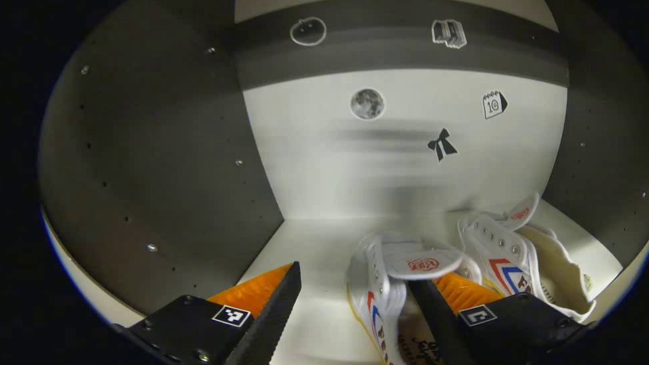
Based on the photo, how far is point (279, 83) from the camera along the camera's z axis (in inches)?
9.01

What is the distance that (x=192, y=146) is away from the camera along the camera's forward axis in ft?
0.564

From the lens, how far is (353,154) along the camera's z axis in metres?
0.271

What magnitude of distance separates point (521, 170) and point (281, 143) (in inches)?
14.88

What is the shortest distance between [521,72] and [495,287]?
0.298m

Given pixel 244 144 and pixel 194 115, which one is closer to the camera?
pixel 194 115

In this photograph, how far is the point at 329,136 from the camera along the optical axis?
261 mm

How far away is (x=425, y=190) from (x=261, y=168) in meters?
0.243

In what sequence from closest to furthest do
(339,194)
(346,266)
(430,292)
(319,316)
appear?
(430,292), (319,316), (346,266), (339,194)

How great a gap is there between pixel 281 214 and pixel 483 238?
299 millimetres

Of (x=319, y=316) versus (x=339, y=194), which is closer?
(x=319, y=316)

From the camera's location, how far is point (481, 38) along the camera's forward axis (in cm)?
14.4

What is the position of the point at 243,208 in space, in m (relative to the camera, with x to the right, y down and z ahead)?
(-0.103, 0.037, 0.254)

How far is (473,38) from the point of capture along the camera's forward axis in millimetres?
147

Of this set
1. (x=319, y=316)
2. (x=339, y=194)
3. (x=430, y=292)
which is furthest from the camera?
(x=339, y=194)

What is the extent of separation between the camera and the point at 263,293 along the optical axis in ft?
0.342

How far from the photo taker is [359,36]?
0.597ft

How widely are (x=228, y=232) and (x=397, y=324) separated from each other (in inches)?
7.88

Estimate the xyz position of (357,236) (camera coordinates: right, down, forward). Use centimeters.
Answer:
(4.4, 8.5, 28.1)

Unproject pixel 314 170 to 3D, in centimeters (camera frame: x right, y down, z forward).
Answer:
(-1.4, -1.8, 29.5)

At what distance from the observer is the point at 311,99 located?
236 mm

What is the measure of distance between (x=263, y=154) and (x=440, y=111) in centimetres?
24.4
